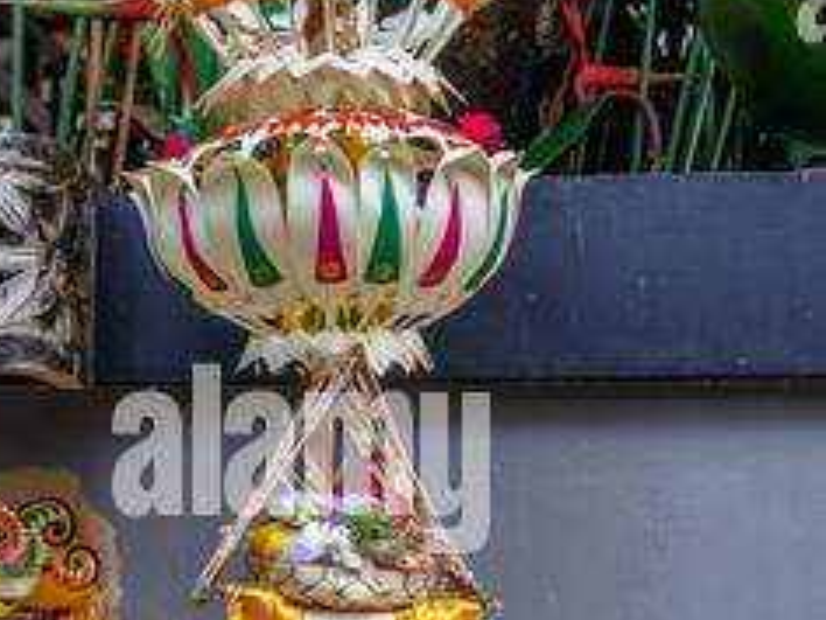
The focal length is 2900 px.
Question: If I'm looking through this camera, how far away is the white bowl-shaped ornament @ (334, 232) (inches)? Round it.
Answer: 90 inches

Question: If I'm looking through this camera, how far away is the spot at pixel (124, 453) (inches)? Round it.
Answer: 107 inches

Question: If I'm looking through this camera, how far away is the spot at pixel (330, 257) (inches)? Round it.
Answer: 91 inches

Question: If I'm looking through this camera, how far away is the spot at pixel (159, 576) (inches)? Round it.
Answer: 107 inches

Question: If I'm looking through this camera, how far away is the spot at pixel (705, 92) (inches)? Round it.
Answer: 113 inches

